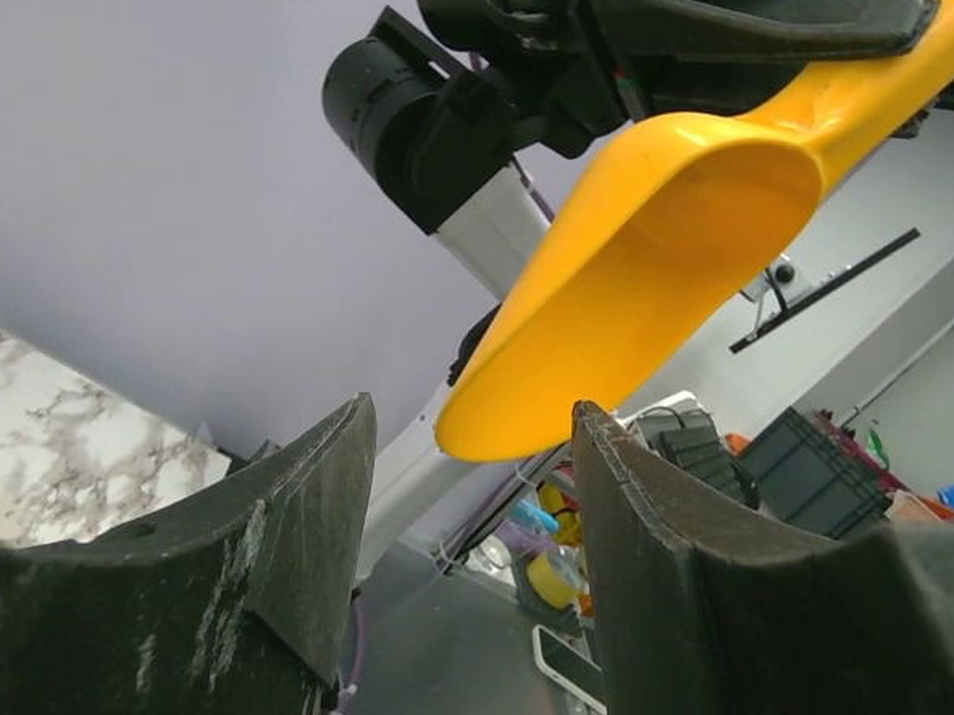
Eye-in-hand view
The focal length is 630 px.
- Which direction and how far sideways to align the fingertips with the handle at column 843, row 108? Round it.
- I'd say 9 cm to the right.
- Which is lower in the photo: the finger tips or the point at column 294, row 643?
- In the photo, the point at column 294, row 643 appears lower than the finger tips.
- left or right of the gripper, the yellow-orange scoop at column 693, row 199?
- The answer is right.
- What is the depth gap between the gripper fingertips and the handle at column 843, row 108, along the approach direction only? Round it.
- 6 cm from the fingertips.
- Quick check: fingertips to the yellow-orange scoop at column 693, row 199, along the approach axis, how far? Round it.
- Estimated 5 cm.
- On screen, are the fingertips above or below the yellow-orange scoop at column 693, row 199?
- The fingertips appear below the yellow-orange scoop at column 693, row 199 in the image.
